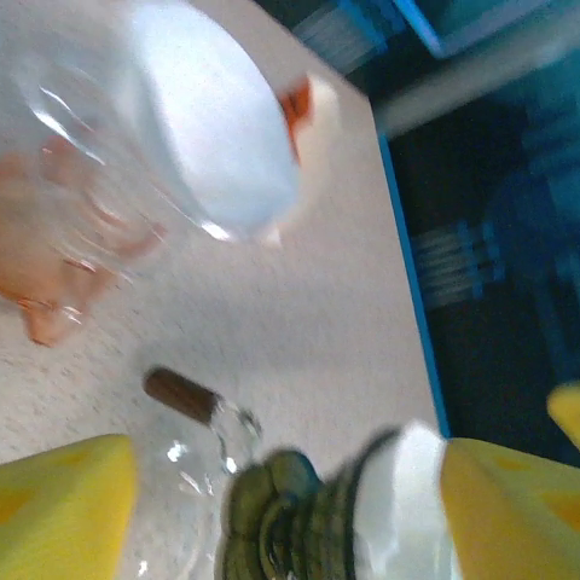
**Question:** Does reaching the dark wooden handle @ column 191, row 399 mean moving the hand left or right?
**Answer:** Left

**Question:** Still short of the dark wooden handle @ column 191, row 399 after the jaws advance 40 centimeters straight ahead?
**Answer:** No

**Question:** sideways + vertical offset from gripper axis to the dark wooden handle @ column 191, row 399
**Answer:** 5.8 centimeters left, 11.8 centimeters down

